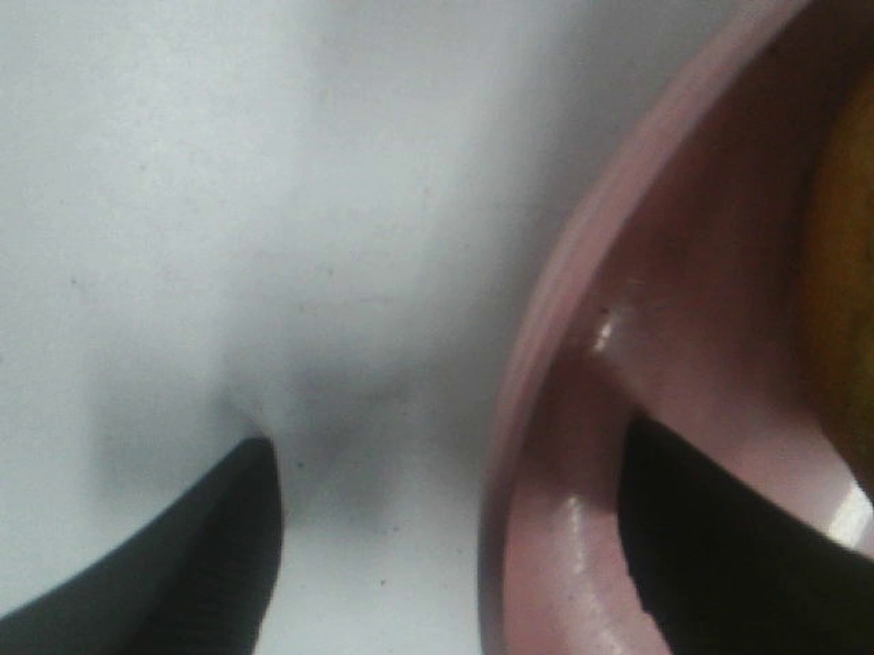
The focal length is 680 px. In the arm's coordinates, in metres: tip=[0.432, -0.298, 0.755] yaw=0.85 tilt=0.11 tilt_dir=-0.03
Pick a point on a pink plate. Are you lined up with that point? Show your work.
Pink plate: at (518, 384)
Where the gripper would land: (438, 480)
Error right in the image: about 0.011 m
Error up in the image: about 0.023 m
Image right, in the arm's axes = (cos(yaw), sin(yaw)) = (cos(0.85), sin(0.85)) = (0.660, 0.751)
Image up, in the arm's axes = (-sin(yaw), cos(yaw)) = (-0.751, 0.660)
Move = error right * image right + error up * image up = 0.011 * (0.660, 0.751) + 0.023 * (-0.751, 0.660) = (-0.010, 0.023) m
Goal = tip + move = (0.432, -0.298) + (-0.010, 0.023) = (0.422, -0.275) m
Length of the move = sqrt((-0.010)^2 + 0.023^2) = 0.025 m
Lined up (within 0.02 m)? 0.025 >= 0.02, so no
